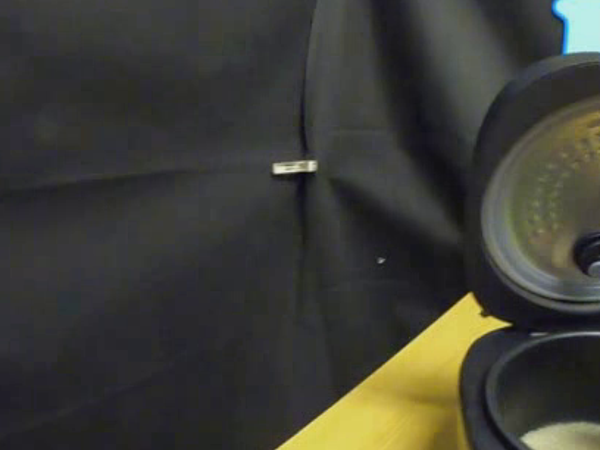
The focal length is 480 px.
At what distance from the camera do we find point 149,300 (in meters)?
0.74

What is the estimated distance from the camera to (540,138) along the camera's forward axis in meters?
0.27

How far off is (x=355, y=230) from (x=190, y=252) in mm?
347

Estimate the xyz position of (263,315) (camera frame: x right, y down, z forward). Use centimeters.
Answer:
(-7.8, 19.9, 92.8)

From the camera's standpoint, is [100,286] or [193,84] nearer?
[100,286]

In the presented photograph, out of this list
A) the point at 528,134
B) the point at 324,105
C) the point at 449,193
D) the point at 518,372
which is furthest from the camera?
the point at 324,105

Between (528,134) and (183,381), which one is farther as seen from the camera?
(183,381)

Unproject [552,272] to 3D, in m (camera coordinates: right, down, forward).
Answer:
(0.200, 0.043, 0.334)

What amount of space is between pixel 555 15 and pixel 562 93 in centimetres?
62.1

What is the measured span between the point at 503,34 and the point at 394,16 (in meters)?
0.23

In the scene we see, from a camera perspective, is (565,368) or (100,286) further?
(100,286)

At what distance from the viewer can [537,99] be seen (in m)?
0.25

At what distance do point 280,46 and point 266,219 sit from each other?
384mm

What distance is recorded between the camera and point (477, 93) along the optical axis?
78.9cm

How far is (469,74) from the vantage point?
0.79 meters

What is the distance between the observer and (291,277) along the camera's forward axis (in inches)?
38.66

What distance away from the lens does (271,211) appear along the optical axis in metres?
0.92

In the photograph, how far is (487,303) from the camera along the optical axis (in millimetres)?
349

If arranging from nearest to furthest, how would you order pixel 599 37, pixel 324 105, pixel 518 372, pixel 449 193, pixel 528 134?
pixel 528 134
pixel 518 372
pixel 599 37
pixel 449 193
pixel 324 105

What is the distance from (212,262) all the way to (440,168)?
46.4 centimetres

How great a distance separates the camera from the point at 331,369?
1.01 metres

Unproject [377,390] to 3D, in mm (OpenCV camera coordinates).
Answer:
(82, 220, 517)

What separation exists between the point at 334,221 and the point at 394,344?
12.82 inches
